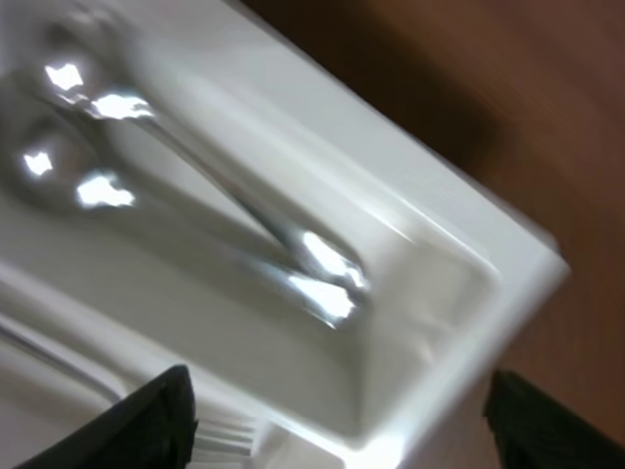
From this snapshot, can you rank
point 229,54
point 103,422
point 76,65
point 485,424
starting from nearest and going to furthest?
point 103,422 < point 229,54 < point 76,65 < point 485,424

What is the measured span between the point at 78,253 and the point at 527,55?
222 millimetres

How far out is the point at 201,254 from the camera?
0.204 metres

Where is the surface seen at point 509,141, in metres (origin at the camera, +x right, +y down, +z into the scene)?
(0.097, -0.046, 0.200)

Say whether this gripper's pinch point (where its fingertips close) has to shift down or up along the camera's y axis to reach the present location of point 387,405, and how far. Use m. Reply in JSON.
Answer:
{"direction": "down", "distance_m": 0.036}

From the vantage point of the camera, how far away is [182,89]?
190 millimetres

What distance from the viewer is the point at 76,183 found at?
0.636 feet

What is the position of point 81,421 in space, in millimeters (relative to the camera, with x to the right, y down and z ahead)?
(-118, 96, 223)

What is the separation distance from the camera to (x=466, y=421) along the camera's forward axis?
0.236 meters

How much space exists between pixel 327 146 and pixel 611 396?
22.9 cm

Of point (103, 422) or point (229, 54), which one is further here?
point (229, 54)

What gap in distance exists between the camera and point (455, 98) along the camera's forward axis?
19.4 centimetres

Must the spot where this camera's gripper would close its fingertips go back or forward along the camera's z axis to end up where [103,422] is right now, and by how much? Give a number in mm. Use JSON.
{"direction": "back", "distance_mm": 25}

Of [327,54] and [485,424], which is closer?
[327,54]

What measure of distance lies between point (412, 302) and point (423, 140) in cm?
7.8

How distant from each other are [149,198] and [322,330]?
0.104 metres

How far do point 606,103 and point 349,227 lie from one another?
0.141m

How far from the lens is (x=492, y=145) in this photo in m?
0.200

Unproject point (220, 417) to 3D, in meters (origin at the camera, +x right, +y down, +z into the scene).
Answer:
(-0.048, 0.097, 0.226)

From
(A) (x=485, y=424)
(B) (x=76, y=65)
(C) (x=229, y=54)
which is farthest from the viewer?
(A) (x=485, y=424)

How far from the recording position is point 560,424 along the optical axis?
0.065 metres

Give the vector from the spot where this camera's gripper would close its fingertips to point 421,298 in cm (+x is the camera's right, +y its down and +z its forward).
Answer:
(3.9, -0.8, 7.6)

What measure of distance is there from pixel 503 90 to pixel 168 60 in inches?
6.00

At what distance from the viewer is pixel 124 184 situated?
0.640ft

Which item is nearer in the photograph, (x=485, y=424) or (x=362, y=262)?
(x=362, y=262)

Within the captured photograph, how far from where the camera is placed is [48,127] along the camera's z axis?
0.188m

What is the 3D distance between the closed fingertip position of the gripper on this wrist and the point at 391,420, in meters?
0.093
